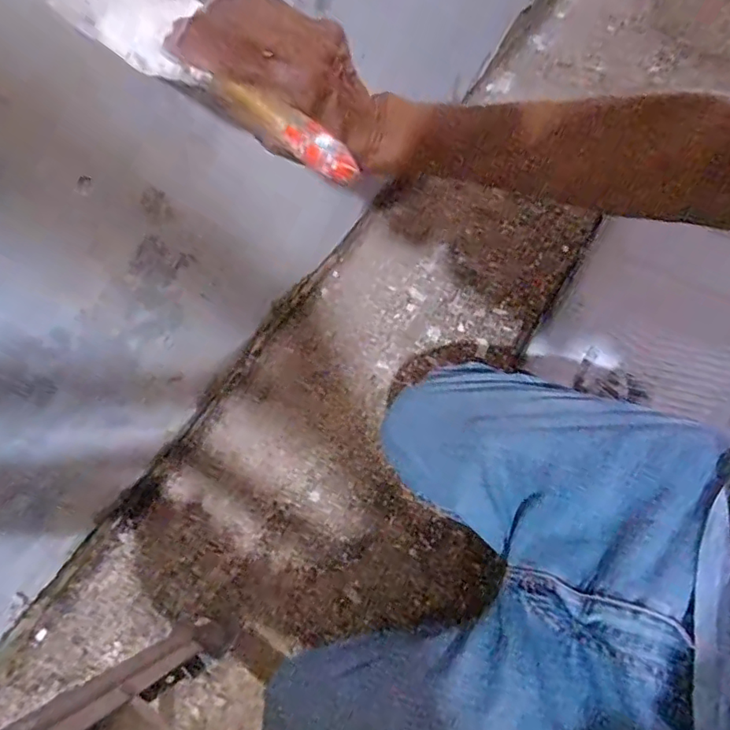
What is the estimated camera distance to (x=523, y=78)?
98.7cm

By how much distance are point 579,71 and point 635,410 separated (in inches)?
30.31

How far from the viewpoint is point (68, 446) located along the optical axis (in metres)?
0.534

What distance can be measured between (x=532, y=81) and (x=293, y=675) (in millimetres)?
1003

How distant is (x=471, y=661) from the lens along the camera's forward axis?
0.414 meters

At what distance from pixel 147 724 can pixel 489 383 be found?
1.394 ft

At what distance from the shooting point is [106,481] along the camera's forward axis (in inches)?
24.30

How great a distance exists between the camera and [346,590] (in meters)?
0.656

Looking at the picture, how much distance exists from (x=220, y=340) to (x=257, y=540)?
10.11 inches

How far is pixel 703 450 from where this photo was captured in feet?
1.359

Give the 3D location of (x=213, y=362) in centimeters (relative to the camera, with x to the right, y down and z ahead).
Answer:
(-17.8, -0.2, 65.2)

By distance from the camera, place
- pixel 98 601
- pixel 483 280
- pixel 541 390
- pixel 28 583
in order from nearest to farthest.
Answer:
1. pixel 541 390
2. pixel 28 583
3. pixel 98 601
4. pixel 483 280

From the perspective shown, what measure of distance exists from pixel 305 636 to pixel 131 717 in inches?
8.93

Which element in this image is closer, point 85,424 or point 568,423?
point 568,423

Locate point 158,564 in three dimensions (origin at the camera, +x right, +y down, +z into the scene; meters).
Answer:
(-0.257, 0.250, 0.691)

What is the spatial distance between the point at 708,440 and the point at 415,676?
0.960 feet

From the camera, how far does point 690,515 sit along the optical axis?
0.390 m

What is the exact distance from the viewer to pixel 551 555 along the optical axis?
42.2 centimetres

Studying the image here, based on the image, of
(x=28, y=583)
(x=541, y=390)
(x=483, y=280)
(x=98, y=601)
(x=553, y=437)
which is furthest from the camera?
(x=483, y=280)

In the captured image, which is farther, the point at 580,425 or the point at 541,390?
the point at 541,390

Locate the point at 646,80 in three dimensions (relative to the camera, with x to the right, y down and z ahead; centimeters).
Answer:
(49.4, -49.8, 96.0)

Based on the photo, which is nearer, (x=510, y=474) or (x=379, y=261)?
(x=510, y=474)

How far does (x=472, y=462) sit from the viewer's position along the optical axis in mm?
490
